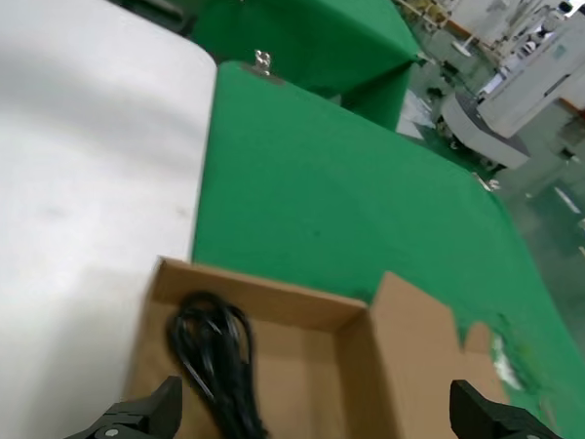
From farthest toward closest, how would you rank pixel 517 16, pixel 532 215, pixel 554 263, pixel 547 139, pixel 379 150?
pixel 517 16, pixel 547 139, pixel 532 215, pixel 554 263, pixel 379 150

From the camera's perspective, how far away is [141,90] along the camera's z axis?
439 millimetres

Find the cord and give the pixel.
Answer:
(214,364)

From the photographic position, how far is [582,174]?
431.8 cm

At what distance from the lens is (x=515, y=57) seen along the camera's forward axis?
5.150 m

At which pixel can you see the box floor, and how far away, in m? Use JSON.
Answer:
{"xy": [301, 380], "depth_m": 0.313}

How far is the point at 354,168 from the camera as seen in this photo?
563 mm

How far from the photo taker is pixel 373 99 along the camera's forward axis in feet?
4.042

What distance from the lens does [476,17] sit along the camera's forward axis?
536.6cm

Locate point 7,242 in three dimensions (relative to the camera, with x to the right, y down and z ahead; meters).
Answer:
(-0.200, 0.016, 0.265)

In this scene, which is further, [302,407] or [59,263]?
[302,407]

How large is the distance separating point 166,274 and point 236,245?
11.0 cm

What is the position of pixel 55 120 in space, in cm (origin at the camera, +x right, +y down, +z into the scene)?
(-22.0, -9.2, 35.2)

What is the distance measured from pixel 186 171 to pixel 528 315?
522 mm

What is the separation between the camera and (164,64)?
49.3 cm

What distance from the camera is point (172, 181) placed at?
37.5 centimetres

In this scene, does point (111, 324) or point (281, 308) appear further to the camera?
point (281, 308)

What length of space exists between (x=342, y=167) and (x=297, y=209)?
139mm

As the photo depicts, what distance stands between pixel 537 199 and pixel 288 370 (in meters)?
3.628
